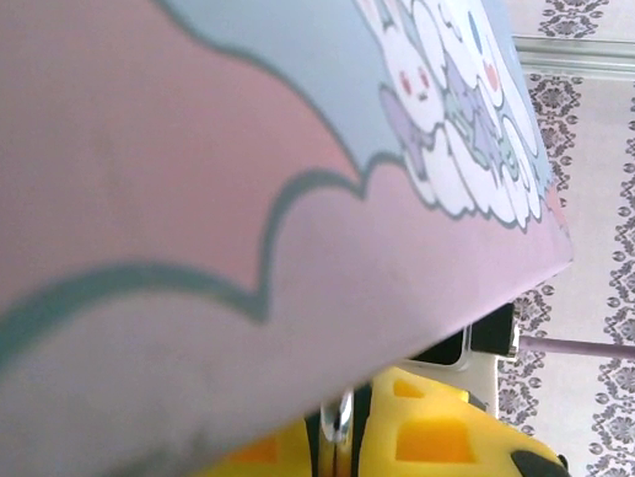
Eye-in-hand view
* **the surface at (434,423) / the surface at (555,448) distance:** 632 millimeters.
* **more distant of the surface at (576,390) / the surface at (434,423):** The surface at (576,390).
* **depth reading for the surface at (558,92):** 664 millimeters.
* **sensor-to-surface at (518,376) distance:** 617 millimeters.
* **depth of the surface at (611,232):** 616 millimeters.
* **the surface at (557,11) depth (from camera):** 596 millimeters.
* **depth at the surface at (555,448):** 591 millimeters.
